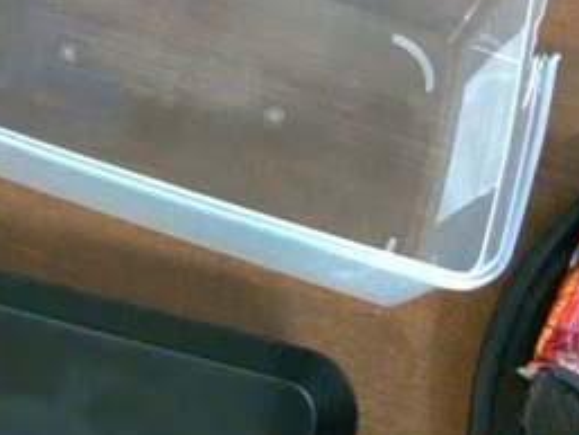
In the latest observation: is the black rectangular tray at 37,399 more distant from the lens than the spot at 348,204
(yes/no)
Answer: no
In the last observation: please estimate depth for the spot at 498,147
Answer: 31.7 centimeters
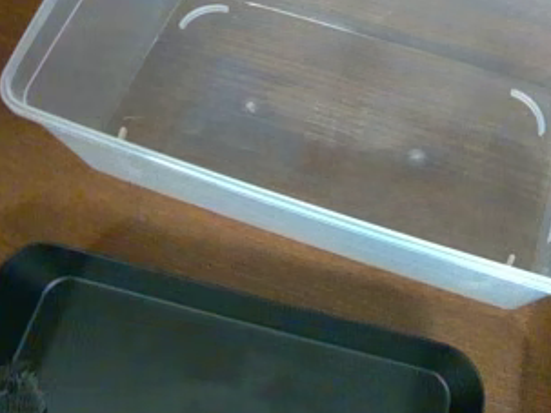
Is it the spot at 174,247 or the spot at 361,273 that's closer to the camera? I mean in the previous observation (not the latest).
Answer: the spot at 361,273
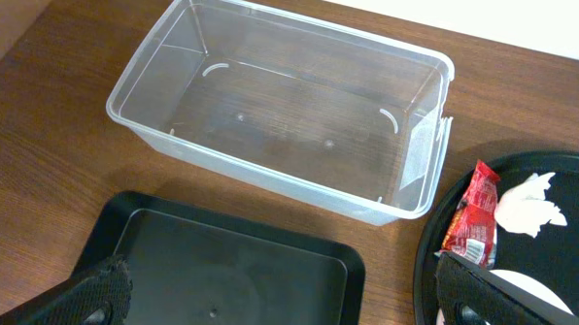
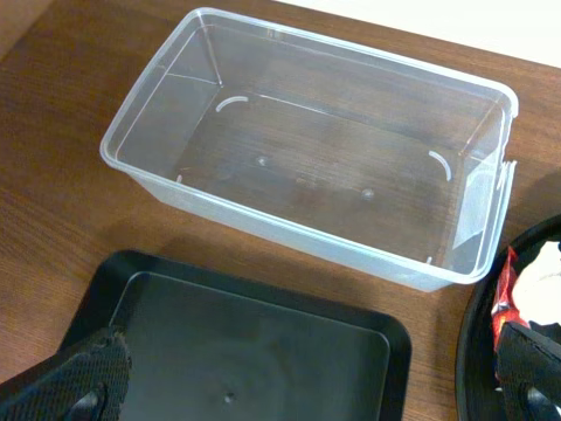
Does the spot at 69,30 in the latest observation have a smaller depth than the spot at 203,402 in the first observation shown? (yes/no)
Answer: no
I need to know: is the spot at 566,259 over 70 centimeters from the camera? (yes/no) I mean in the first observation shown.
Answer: no
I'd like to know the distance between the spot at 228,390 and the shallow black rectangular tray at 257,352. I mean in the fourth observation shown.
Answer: 3.8 centimeters
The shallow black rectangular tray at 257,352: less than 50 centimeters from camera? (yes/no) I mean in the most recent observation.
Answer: yes
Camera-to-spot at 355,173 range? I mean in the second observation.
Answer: 38.6 centimeters
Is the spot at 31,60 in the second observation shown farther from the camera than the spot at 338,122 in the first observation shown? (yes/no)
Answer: no
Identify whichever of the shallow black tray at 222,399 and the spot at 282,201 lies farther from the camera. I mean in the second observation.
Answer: the shallow black tray at 222,399
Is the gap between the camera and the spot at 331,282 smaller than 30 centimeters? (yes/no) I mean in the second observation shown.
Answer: no
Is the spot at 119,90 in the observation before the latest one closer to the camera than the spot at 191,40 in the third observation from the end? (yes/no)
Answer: yes
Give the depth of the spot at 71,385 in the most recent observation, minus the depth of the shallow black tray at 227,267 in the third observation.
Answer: -25.6 centimeters
